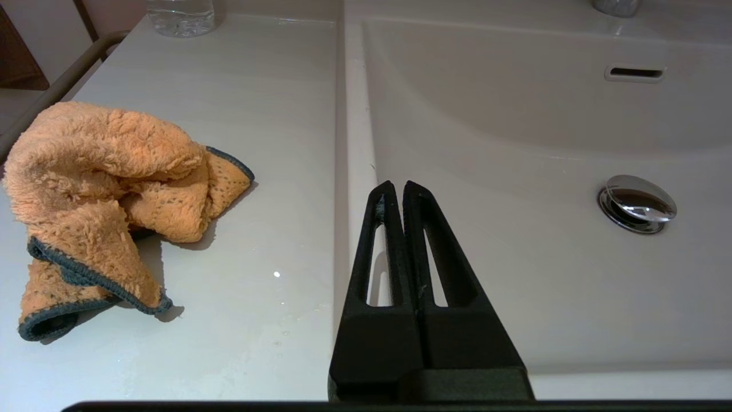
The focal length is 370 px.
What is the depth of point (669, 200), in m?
0.37
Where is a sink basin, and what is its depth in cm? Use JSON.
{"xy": [514, 149], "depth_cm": 40.7}
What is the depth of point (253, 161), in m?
0.29
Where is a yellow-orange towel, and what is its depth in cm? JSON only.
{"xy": [109, 195], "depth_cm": 20.1}
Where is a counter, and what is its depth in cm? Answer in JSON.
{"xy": [246, 143], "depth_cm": 29.8}
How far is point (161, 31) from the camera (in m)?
0.40
